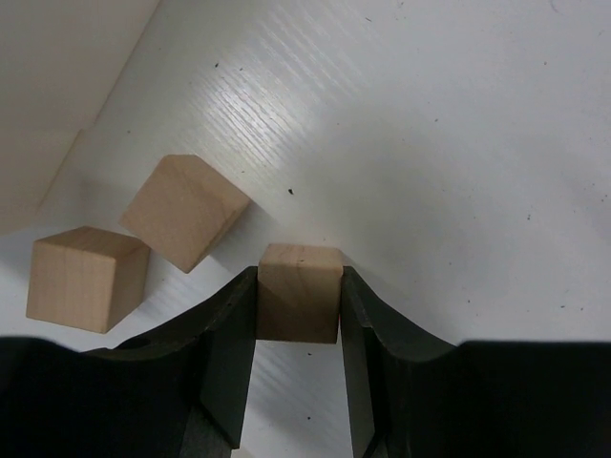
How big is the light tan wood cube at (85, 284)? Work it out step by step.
Actual size ≈ 4.0 cm
Opposite edges: (78, 328), (95, 228)
Size in pixels = sqrt((95 - 78)^2 + (328 - 228)^2) = 101 px
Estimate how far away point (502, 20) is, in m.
0.141
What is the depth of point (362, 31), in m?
0.142
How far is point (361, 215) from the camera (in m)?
0.154
